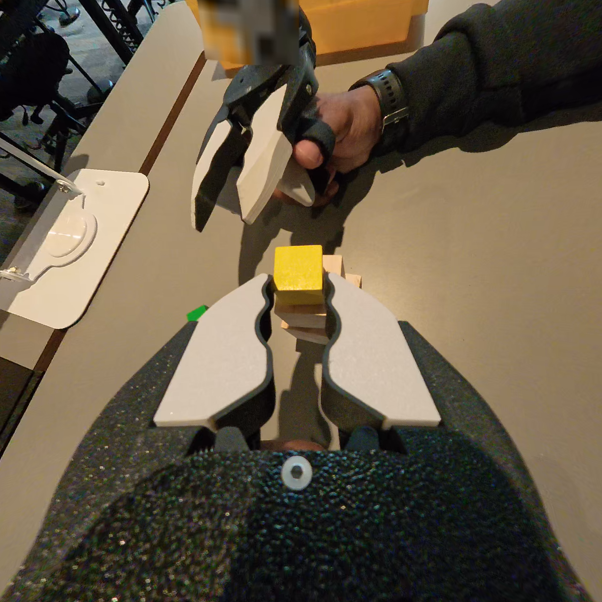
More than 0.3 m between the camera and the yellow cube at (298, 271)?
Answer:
Nope
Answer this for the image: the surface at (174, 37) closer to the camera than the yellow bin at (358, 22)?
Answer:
Nope
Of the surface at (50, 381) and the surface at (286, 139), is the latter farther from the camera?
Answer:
Nope
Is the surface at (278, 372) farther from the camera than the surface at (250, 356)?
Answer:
Yep
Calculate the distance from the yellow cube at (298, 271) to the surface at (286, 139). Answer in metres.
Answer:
0.086
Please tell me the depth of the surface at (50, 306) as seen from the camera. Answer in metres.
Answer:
0.314
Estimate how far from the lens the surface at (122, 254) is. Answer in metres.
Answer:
0.321
